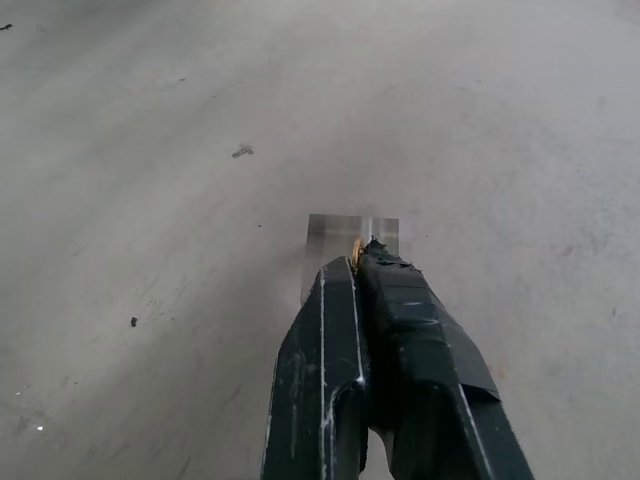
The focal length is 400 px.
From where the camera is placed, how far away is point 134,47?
17.7 centimetres

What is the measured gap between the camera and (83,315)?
12.2cm

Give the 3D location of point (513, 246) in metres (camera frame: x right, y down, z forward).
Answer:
(0.065, 0.002, 0.128)

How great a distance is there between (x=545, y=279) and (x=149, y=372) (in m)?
0.123

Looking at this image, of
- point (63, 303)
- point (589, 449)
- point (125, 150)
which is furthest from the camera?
point (125, 150)

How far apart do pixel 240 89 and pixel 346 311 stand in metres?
0.126

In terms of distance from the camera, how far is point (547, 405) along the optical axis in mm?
106

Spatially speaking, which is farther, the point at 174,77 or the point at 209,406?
the point at 174,77

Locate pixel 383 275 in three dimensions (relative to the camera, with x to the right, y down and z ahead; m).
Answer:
(0.014, 0.007, 0.079)

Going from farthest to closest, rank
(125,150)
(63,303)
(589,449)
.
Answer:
(125,150), (63,303), (589,449)

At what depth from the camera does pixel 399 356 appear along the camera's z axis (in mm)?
61

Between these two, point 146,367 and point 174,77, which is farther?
point 174,77

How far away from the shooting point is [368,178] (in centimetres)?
14.1

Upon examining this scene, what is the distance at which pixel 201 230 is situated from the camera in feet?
0.442

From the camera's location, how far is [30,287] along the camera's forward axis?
12.7 centimetres

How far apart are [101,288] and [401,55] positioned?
0.150 meters

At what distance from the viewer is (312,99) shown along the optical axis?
16.1cm

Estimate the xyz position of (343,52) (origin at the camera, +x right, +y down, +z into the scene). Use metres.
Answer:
(0.012, -0.083, 0.173)

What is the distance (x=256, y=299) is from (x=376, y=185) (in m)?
0.057

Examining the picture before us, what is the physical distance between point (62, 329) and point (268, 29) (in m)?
0.149

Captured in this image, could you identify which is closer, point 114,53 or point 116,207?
point 116,207

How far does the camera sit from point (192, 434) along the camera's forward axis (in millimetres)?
105
